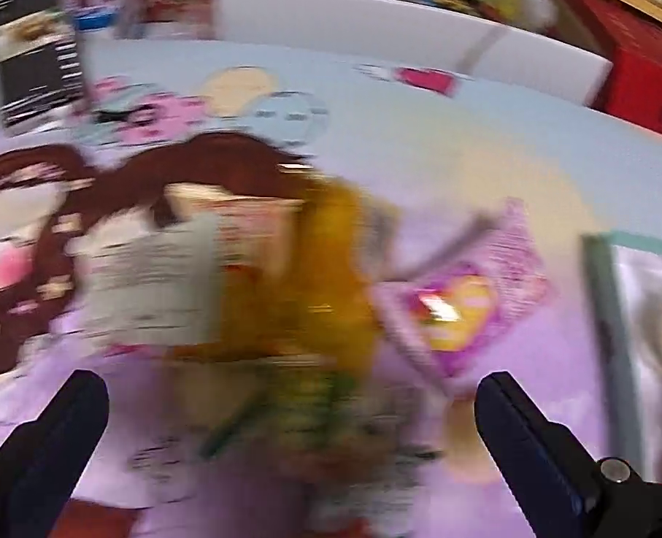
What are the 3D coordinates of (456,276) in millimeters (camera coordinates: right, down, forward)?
(59, 4, 206)

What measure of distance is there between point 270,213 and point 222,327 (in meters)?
0.068

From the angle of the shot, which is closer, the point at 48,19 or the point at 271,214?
the point at 271,214

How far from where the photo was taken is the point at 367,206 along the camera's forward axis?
0.713 feet

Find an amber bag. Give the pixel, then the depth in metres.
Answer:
(298,273), 0.196 metres

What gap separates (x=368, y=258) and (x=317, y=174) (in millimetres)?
95

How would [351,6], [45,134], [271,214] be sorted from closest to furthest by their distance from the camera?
[271,214] < [45,134] < [351,6]

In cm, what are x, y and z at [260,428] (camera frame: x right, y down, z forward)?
(-2.6, 6.1, 16.3)

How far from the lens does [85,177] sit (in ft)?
0.830

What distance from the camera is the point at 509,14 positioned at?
45.9 cm

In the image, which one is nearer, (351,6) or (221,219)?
(221,219)

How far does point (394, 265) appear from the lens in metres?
0.251

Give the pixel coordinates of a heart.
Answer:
[458,302]

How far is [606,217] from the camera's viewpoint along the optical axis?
29.9 cm

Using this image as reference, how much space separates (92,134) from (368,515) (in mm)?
293

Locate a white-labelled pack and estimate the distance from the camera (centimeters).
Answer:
(152, 287), 17.8 centimeters

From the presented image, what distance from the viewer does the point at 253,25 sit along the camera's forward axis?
38.2cm

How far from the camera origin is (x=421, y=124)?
31.8cm

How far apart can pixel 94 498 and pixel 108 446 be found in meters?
0.027

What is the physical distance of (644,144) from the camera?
0.367 m
